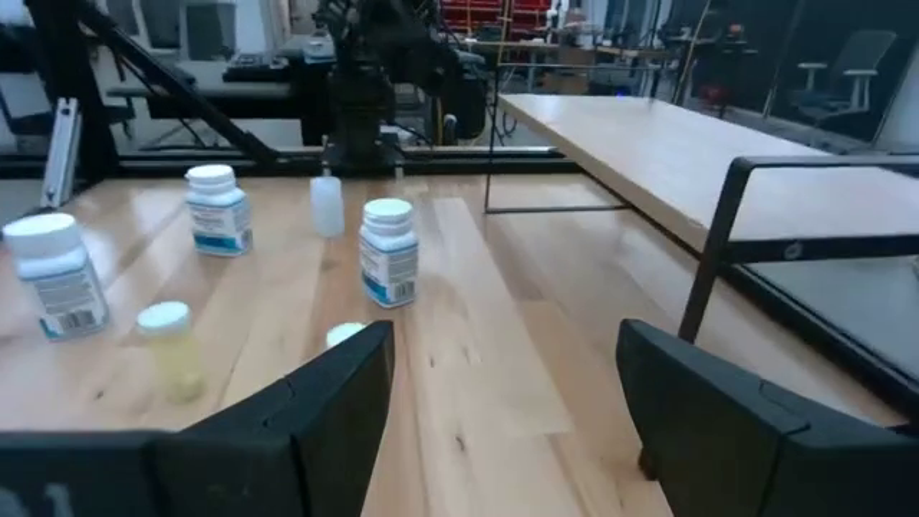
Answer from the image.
Considering only the image's vertical axis, to reach the small pale bottle located at [164, 320], which way does the small white-capped bottle located at [388, 234] need to move?
down

Hey, the gripper's getting a bit close to the small white-capped bottle located at [388, 234] — which way should it scoot sideways to line up?
left

Going by the photo, to move the small pale bottle located at [164, 320] to where the small white-capped bottle located at [388, 234] is, would you go right or left?
right

